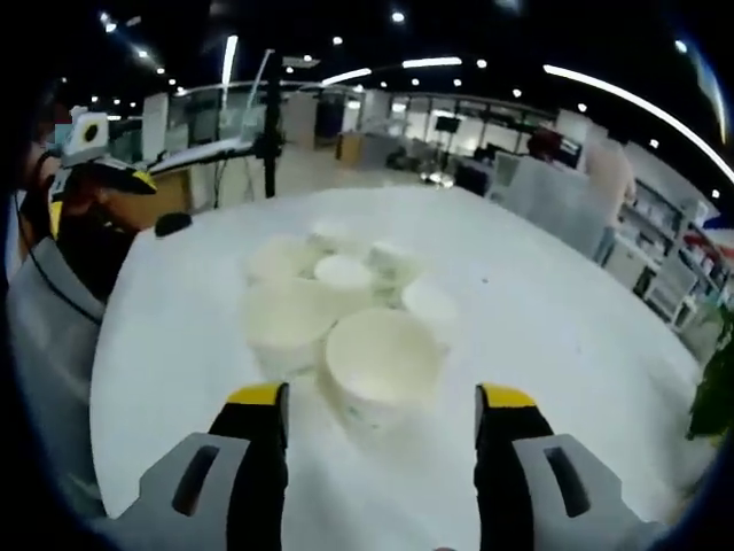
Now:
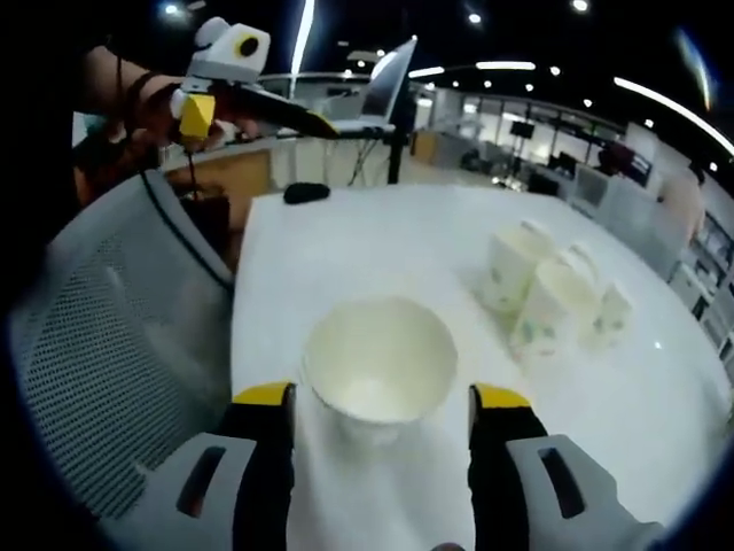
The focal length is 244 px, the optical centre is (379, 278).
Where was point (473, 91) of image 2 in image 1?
[401, 90]
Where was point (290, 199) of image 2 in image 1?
[160, 231]
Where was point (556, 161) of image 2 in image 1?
[484, 152]
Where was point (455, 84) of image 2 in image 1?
[383, 84]
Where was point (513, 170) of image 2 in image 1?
[441, 165]
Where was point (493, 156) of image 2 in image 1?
[420, 153]
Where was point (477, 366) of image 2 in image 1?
[225, 385]
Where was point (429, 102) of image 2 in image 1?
[358, 104]
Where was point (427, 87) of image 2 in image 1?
[355, 90]
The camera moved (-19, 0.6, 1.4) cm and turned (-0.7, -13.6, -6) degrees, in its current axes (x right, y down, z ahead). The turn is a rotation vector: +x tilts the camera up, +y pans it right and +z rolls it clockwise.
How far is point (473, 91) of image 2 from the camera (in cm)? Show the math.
Same point in image 1: (401, 90)
Lens distortion: too large to triangulate
Estimated depth ≈ 417.5 cm
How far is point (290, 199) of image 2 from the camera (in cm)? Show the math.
Same point in image 1: (160, 231)
Lens distortion: too large to triangulate
Estimated depth ≈ 44.0 cm
